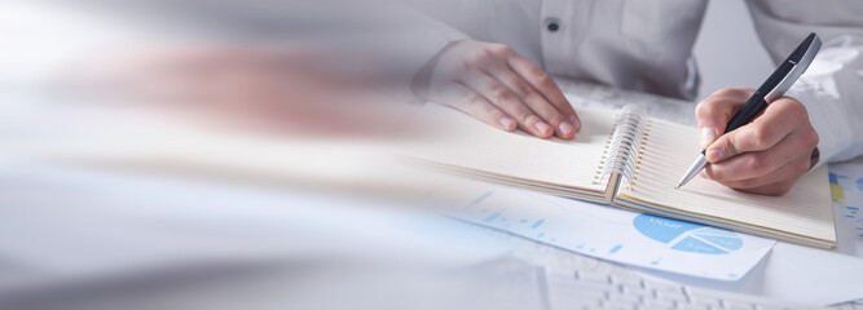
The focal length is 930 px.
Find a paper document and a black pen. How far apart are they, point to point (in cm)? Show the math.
Paper document: pixel (604, 229), depth ≈ 65.0 cm
Black pen: pixel (765, 94), depth ≈ 71.4 cm
Gap in the image plane ≈ 16.7 cm
Depth gap = 71.4 − 65.0 = 6.4 cm
Straight-line distance = √(gap in the image plane² + depth gap²) = √(16.7² + 6.4²) = 17.9 cm
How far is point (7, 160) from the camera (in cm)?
34.9
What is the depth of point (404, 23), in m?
0.385
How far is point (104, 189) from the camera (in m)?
0.353
